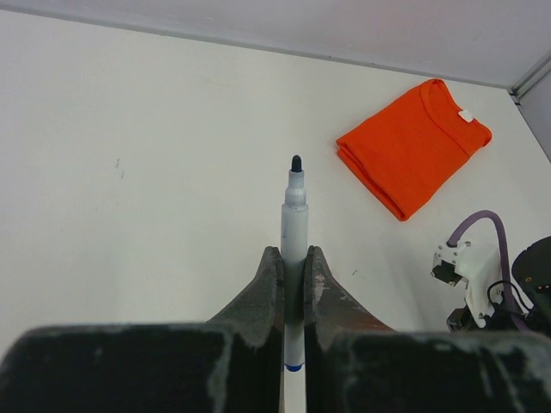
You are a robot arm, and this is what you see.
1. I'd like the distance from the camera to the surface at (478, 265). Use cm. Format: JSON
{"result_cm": 31.9}
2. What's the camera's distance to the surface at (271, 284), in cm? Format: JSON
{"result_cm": 10.3}
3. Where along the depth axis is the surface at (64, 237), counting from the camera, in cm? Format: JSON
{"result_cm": 38.3}
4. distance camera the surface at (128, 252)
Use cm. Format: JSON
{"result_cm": 39.3}
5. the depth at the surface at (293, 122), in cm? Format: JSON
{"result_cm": 55.0}
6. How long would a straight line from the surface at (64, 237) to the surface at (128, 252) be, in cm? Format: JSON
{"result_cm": 6.2}
